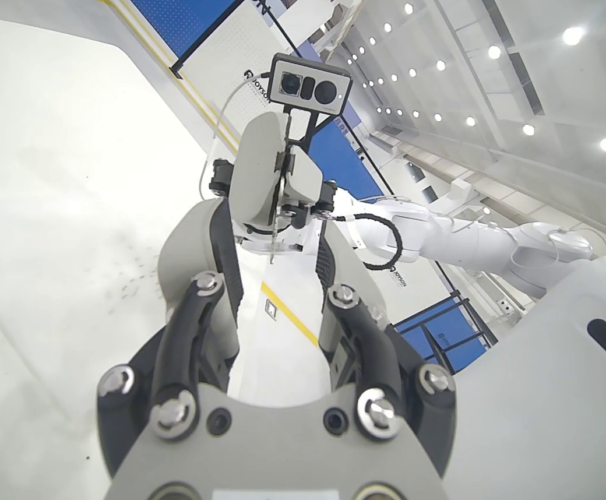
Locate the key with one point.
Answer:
(274, 245)

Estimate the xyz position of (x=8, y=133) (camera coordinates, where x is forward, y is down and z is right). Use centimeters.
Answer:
(25.8, -12.5, -32.1)

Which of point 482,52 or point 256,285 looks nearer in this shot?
point 256,285

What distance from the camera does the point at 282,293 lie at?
231.3 centimetres

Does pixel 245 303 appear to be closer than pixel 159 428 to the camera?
No

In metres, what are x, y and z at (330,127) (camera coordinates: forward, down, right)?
(3.119, -1.402, 0.320)

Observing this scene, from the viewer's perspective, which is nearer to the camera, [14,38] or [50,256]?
[50,256]

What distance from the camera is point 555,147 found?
623.8 cm

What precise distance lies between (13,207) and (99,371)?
0.584 ft

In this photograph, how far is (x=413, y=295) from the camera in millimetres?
4276

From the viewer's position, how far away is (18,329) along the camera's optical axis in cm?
20.1

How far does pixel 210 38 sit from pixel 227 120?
813 mm

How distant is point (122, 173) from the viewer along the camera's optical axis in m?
0.39

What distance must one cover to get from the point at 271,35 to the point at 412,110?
280.71 inches

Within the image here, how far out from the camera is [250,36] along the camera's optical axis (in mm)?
2588

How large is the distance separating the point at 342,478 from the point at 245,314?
1.512ft

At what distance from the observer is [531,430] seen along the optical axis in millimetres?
326

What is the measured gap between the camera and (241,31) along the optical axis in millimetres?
2561
